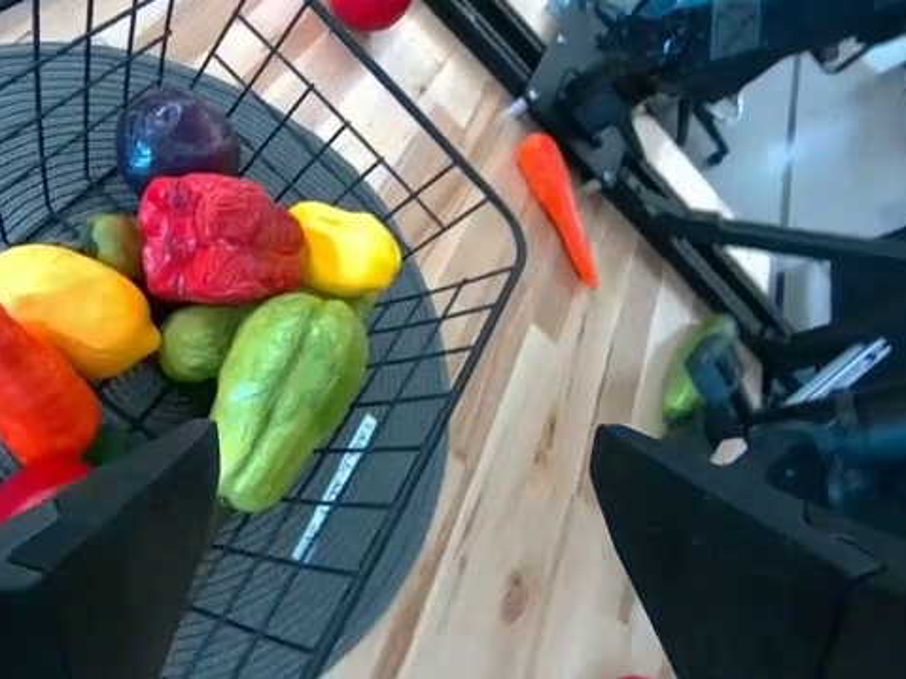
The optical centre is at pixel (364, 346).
Question: Output the position of the purple eggplant relative to the camera: x, y, z in millimetres, axes x right, y forward, z up.
Answer: [-91, 305, 104]

Question: Give the lemon's coordinates in the camera frame, in millimetres, with axes x right, y forward, z up.
Answer: [-9, 312, 49]

